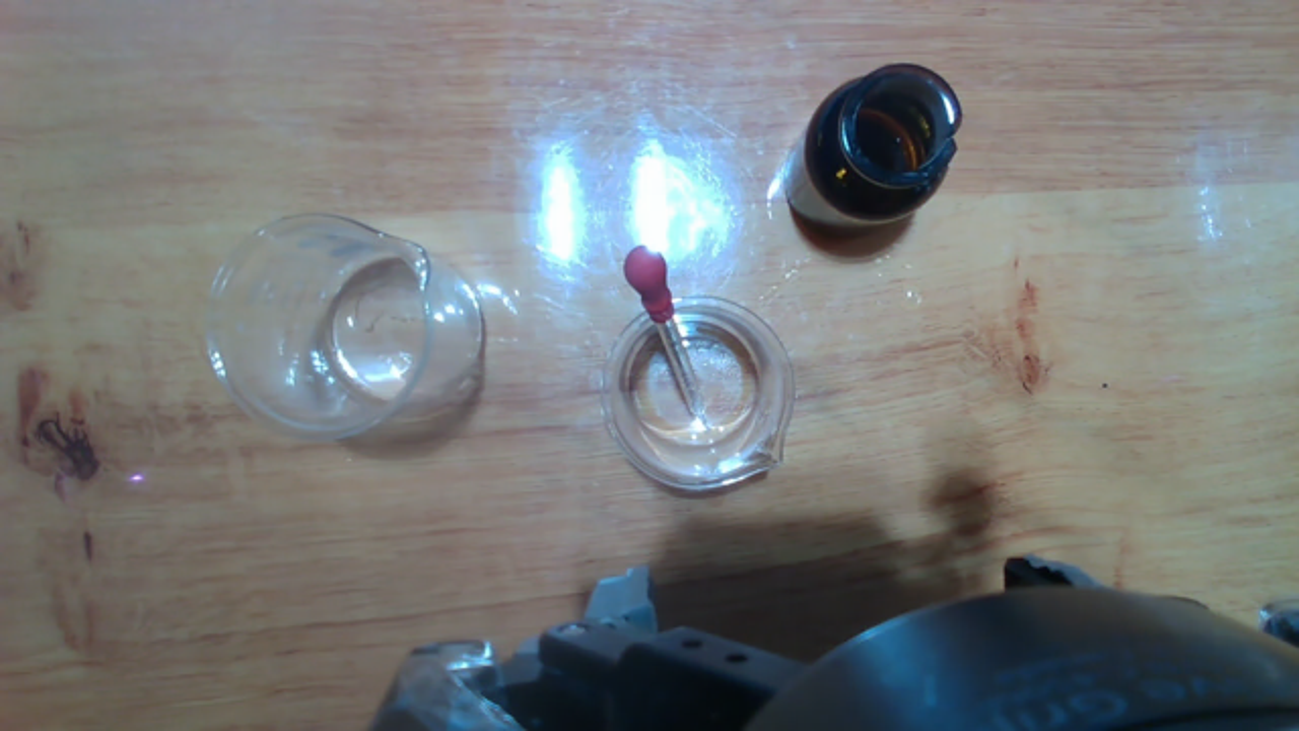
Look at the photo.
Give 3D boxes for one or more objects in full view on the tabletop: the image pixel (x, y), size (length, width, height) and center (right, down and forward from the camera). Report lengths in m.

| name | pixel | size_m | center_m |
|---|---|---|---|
| brown glass bottle | [881, 143] | [0.052, 0.049, 0.102] | [0.082, -0.081, 0.370] |

